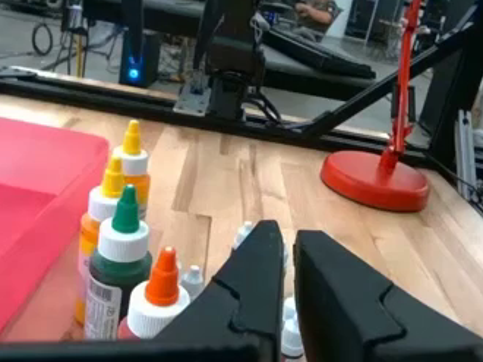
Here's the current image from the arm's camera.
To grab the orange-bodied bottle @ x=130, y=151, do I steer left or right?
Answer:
The side of the gripper that the orange-bodied bottle @ x=130, y=151 is on is the left.
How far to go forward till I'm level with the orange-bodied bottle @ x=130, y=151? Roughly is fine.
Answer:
Depth-wise, along the approach, the orange-bodied bottle @ x=130, y=151 lies in front of the fingers by 18 centimetres.
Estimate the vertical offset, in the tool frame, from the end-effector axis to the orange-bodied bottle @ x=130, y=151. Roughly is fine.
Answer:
In the gripper's own frame, the vertical correction needed to align with the orange-bodied bottle @ x=130, y=151 is 4 centimetres down.
